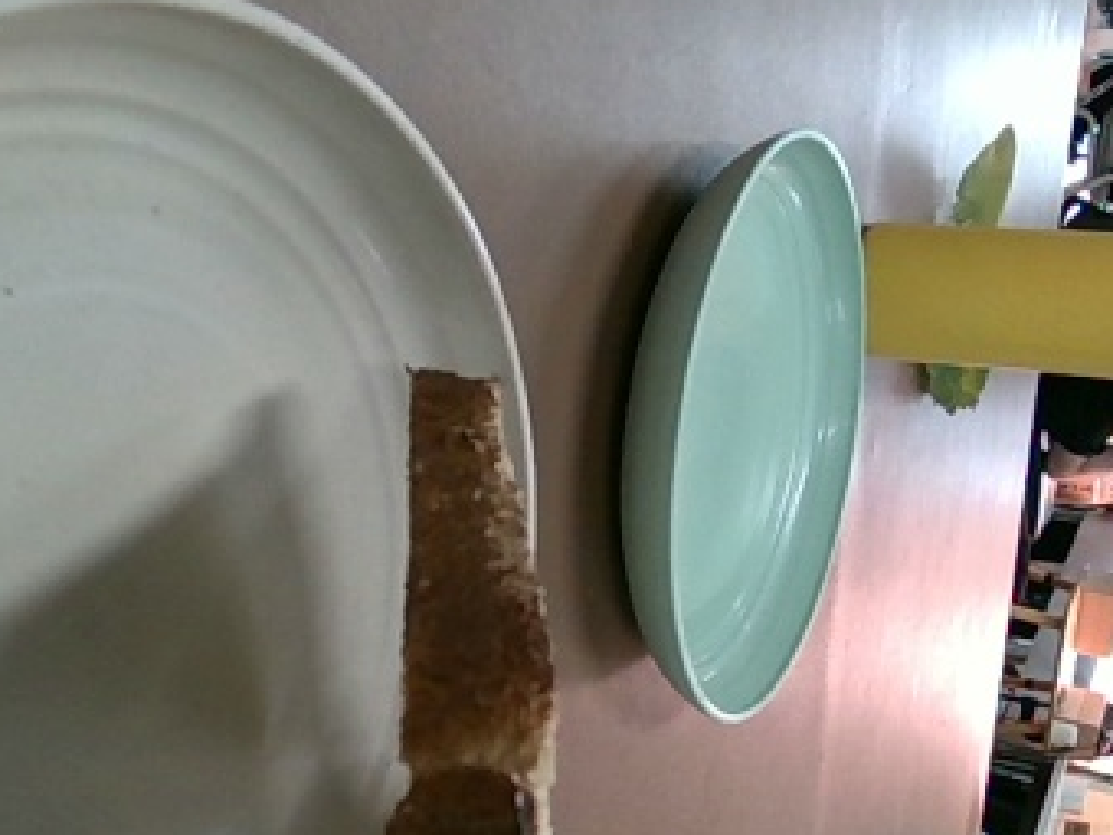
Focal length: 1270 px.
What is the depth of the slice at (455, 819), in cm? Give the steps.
Physical size: about 1.6 cm
Endpoints: (390, 817), (547, 822)
Size in the image = sqrt((547 - 390)^2 + (822 - 817)^2) = 157 px
Depth = focal length * physical size / size in the image = 1270 * 1.6 / 157 = 12.9 cm
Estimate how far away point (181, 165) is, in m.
0.192
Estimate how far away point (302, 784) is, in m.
0.245
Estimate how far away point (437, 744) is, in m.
0.137
